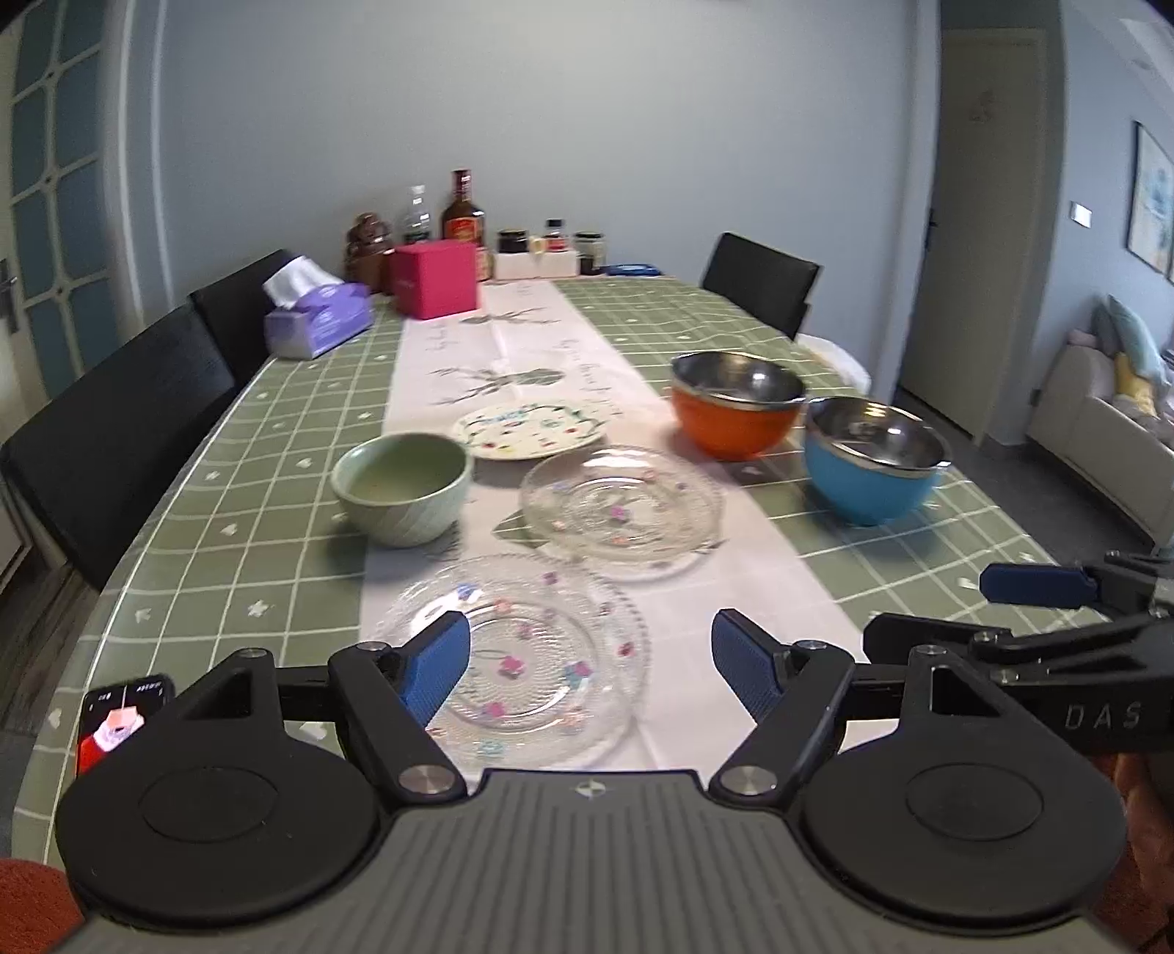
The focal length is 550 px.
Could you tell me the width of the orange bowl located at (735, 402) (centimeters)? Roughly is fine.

11 cm.

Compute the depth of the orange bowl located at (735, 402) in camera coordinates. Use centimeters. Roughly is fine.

43 cm.

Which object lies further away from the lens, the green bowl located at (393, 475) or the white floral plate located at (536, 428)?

The white floral plate.

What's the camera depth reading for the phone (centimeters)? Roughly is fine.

22 cm.

